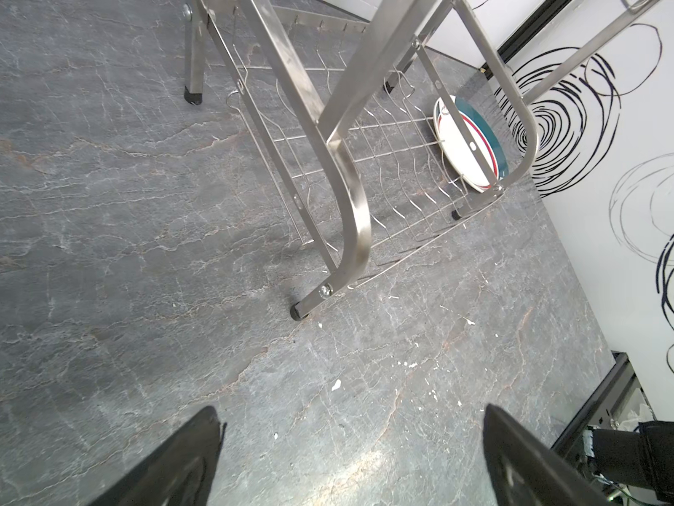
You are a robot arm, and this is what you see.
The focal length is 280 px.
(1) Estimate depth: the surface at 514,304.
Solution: 44.5 cm
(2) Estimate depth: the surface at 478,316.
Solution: 39.4 cm
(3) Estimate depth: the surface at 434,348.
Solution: 33.6 cm
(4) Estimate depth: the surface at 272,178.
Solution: 30.9 cm
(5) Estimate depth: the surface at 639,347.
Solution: 56.0 cm
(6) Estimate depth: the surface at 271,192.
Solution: 30.3 cm
